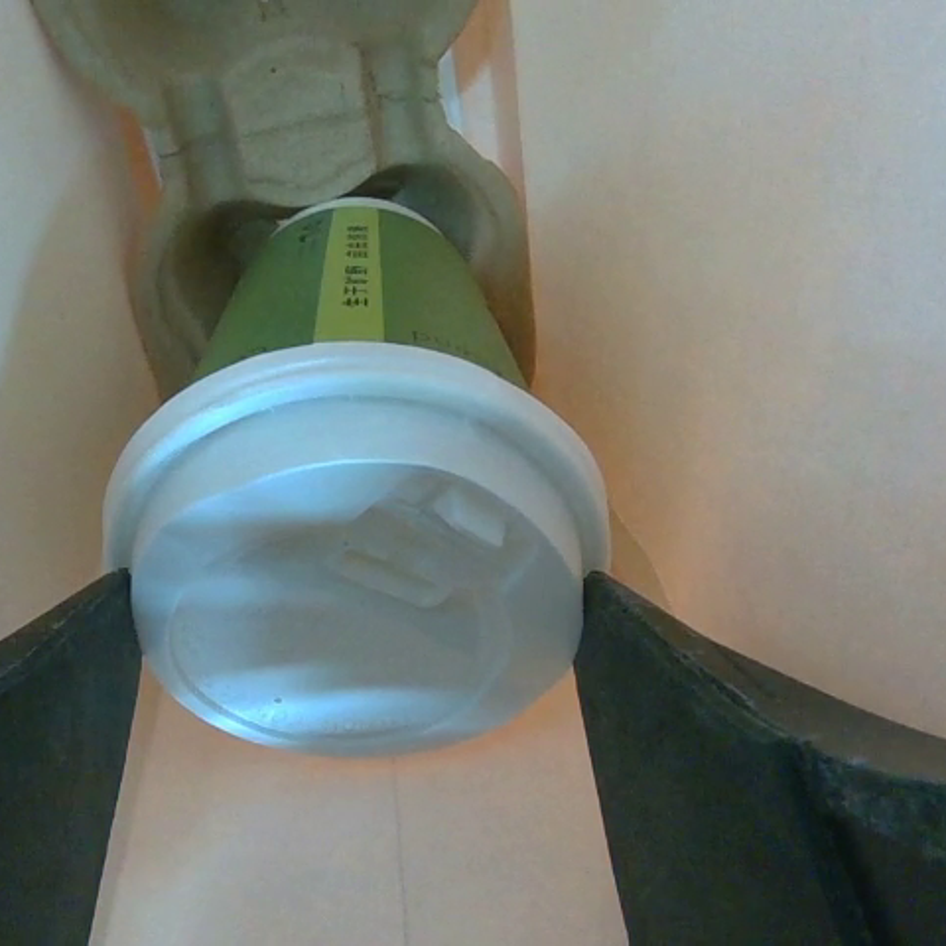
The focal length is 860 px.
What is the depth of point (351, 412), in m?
0.121
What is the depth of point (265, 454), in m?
0.119
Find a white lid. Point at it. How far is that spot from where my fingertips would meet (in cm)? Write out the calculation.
Where the fingertips would meet: at (356, 588), depth ~ 14.9 cm
White lid: at (355, 503), depth ~ 12.1 cm
Ahead = object depth - fingertip depth = 12.1 - 14.9 = -2.8 cm
Right of the fingertips ~ 0.0 cm
Down from the fingertips ~ -1.5 cm
Distance = sqrt(ahead**2 + right**2 + down**2) = sqrt((-2.8)**2 + 0.0**2 + (-1.5)**2) = 3.2 cm
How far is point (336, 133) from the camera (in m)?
0.208
